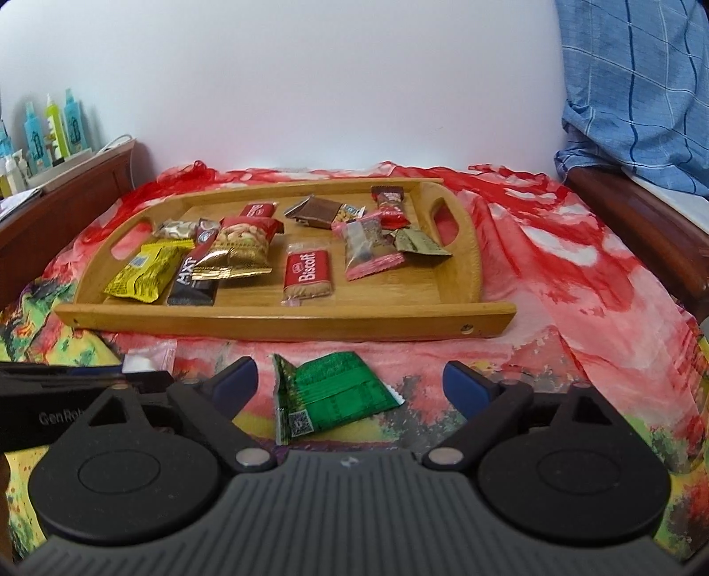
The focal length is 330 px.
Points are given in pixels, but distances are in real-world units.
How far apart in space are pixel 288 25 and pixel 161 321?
592mm

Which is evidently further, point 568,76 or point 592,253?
point 568,76

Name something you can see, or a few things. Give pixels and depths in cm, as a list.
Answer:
- tray (284,321): 19.9 cm
- green packet (328,395): 16.6 cm

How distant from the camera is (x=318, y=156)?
0.643 metres

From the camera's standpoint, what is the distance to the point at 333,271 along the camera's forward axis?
262 millimetres

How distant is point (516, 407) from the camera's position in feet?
0.238

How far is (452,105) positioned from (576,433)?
63.5cm

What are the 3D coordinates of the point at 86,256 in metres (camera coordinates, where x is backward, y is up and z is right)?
(-0.342, 0.034, -0.359)

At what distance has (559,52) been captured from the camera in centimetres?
43.3

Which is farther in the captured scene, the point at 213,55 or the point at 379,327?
the point at 213,55

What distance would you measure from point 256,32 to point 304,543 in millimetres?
725

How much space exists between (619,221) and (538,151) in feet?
0.916

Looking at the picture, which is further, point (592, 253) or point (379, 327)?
point (592, 253)

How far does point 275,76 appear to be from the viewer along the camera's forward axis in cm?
55.3

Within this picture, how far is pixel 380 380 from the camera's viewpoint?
0.185 m

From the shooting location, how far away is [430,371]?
0.189 meters

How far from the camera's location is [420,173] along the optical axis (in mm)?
519

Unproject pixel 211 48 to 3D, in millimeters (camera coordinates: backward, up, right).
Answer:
(-518, 485, -289)
